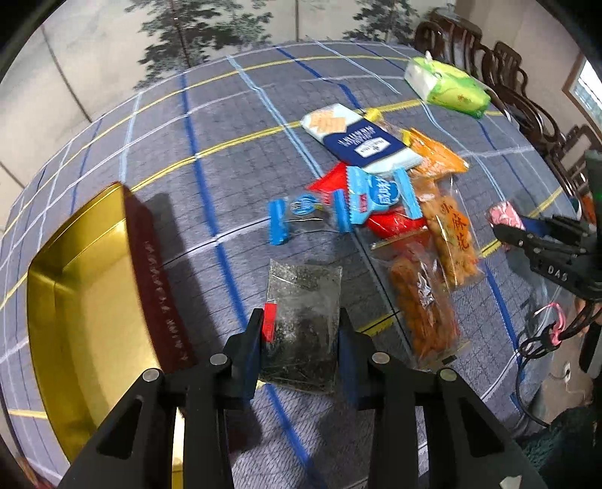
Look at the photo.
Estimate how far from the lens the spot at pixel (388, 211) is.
The depth is 162 mm.
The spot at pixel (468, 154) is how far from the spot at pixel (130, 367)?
433 mm or so.
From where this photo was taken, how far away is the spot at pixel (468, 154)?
221 mm.
